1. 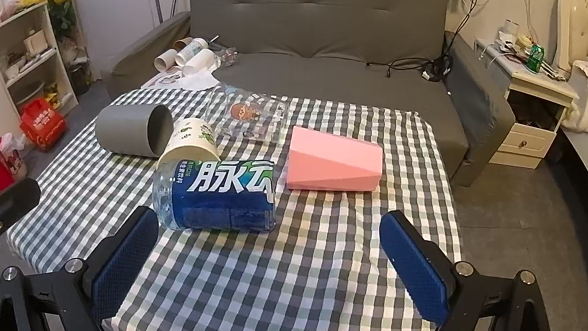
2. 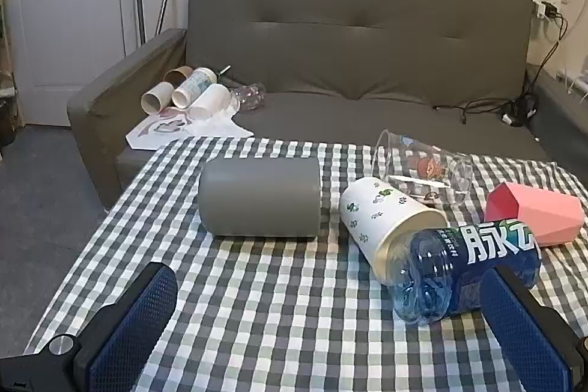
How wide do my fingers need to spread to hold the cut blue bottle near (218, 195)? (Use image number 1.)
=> 0.063m
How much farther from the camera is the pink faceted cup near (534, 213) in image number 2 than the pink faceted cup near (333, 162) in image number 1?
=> 0.042m
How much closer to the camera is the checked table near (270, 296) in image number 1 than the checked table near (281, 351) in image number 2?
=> 0.034m
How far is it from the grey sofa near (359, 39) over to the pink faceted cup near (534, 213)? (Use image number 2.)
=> 0.938m
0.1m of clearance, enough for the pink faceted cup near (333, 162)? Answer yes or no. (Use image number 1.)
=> yes
